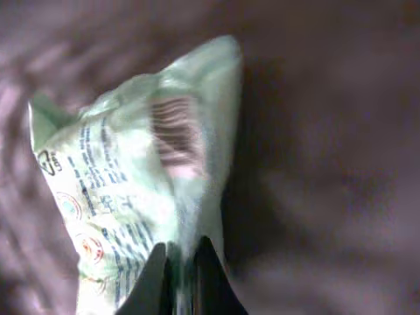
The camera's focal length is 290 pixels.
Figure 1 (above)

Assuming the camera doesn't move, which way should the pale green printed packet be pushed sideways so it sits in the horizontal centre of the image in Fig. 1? Right
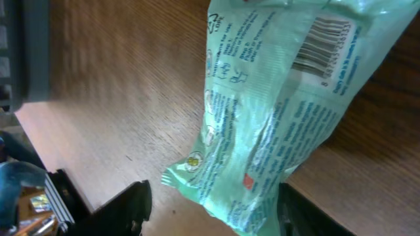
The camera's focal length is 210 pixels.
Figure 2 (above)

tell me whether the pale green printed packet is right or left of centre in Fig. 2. Right
